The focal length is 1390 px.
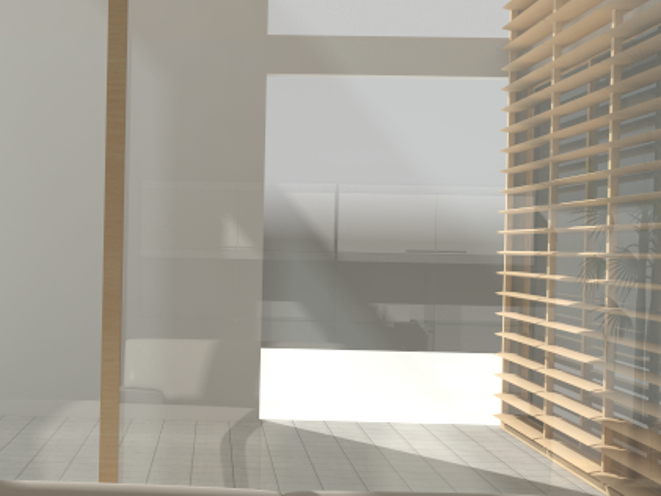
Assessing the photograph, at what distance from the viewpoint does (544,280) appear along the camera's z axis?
3.78 metres

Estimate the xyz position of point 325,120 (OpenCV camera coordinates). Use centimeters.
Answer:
(-1, -34, 373)

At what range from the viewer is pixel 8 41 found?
3.68 metres

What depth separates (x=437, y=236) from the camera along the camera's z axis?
3.75 meters

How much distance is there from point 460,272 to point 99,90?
1077 mm

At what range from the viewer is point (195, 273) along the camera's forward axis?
12.1 ft

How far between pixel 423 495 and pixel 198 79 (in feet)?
4.35

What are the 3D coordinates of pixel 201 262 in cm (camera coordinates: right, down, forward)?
(-34, 4, 370)

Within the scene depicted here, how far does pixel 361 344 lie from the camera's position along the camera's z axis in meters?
3.74

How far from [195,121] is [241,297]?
19.1 inches

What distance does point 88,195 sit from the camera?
3701mm

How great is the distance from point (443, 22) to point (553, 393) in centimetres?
102

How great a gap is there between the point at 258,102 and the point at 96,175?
1.55 ft

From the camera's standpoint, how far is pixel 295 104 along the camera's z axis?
12.2 feet

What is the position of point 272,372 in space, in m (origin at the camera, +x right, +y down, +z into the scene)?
(-0.16, 0.33, 3.72)

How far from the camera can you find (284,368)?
3720mm

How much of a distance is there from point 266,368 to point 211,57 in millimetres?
841

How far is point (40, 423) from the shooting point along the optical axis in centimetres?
369
